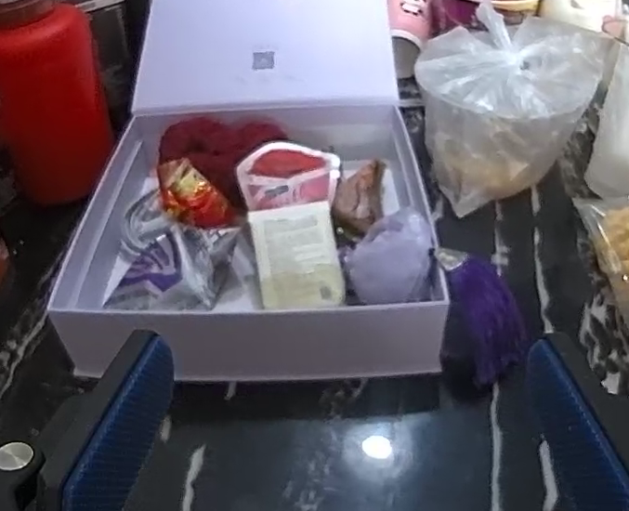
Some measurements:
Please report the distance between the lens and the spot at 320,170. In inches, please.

15.4 inches

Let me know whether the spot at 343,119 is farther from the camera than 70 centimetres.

no

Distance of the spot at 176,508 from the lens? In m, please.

0.269 metres

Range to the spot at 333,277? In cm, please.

33.9 centimetres

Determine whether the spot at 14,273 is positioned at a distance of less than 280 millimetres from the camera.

no

